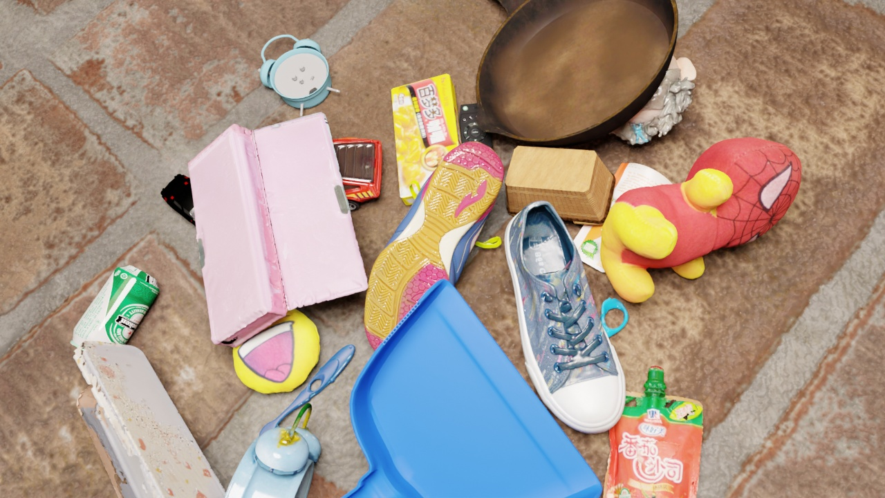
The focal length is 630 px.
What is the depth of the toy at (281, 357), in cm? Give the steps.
Opposite edges: (239, 380), (317, 328)
True span ~ 9.8 cm
Span in the image = sqrt((317 - 239)**2 + (380 - 328)**2) = 94 px
Distance = focal length * true span / span in the image = 630 * 9.8 / 94 = 65.7 cm
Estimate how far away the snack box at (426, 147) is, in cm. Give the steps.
Opposite edges: (401, 85), (411, 204)
True span ~ 14.1 cm
Span in the image = sqrt((411 - 401)**2 + (204 - 85)**2) = 119 px
Distance = focal length * true span / span in the image = 630 * 14.1 / 119 = 74.6 cm
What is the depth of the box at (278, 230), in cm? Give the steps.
Opposite edges: (236, 124), (283, 317)
True span ~ 20.8 cm
Span in the image = sqrt((283 - 236)**2 + (317 - 124)**2) = 199 px
Distance = focal length * true span / span in the image = 630 * 20.8 / 199 = 65.8 cm
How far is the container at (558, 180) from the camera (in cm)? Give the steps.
Opposite edges: (504, 184), (613, 184)
True span ~ 11.7 cm
Span in the image = 613 - 504 = 109 px
Distance = focal length * true span / span in the image = 630 * 11.7 / 109 = 67.6 cm
